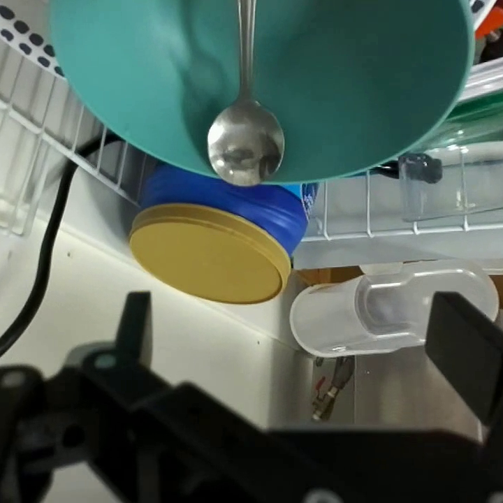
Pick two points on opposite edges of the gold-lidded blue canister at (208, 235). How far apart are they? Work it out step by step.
True size ≈ 14.7 cm
Opposite edges: (132, 222), (295, 250)
Apparent size = sqrt((295 - 132)^2 + (250 - 222)^2) = 165 px
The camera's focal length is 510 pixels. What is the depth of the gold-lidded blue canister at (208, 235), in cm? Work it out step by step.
Depth = focal length * true size / apparent size = 510 * 14.7 / 165 = 45.4 cm
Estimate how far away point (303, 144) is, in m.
0.287
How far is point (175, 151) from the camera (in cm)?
28.9
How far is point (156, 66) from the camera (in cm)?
26.7
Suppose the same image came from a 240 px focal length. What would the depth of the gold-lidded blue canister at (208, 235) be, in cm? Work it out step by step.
Depth = focal length * true size / apparent size = 240 * 14.7 / 165 = 21.4 cm
